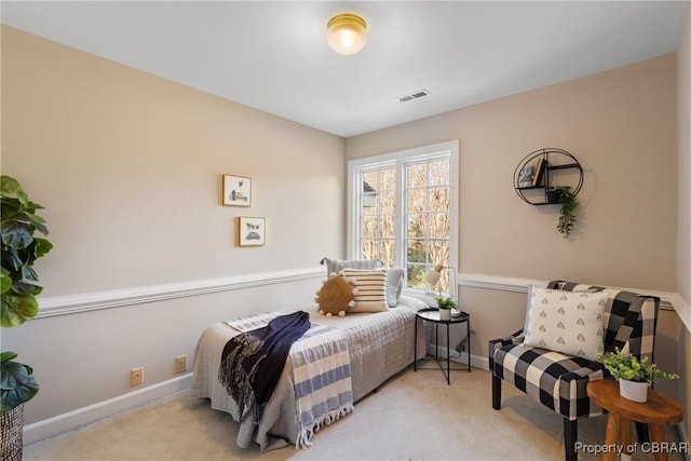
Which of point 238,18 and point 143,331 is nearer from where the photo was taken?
point 238,18

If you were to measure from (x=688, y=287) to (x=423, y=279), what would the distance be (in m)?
2.06

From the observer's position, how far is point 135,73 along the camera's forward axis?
93.8 inches

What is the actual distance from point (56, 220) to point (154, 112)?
103 cm

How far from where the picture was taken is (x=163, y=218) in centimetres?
254

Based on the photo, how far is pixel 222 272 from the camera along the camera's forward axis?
290 cm

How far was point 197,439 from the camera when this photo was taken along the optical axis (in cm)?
198

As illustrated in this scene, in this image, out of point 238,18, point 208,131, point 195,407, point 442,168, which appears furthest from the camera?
point 442,168

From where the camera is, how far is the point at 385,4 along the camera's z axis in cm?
171

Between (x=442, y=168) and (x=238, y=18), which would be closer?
(x=238, y=18)

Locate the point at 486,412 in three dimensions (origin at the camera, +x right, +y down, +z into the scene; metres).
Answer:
(0.99, 1.29, 2.25)

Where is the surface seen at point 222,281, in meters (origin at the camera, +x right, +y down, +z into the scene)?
(-1.10, 0.46, 2.87)

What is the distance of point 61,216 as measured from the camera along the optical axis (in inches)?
82.0

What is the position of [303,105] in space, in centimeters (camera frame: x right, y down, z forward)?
(-40, -121, 308)

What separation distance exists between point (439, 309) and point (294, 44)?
7.72 feet

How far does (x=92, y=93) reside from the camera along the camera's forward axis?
2.20m

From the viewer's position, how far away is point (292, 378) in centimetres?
193

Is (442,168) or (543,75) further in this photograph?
(442,168)

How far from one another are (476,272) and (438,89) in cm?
171

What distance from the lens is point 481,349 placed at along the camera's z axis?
119 inches

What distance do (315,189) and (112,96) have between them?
206 cm

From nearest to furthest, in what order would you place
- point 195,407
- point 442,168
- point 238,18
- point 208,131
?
point 238,18, point 195,407, point 208,131, point 442,168

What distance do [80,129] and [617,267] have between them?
3924 mm
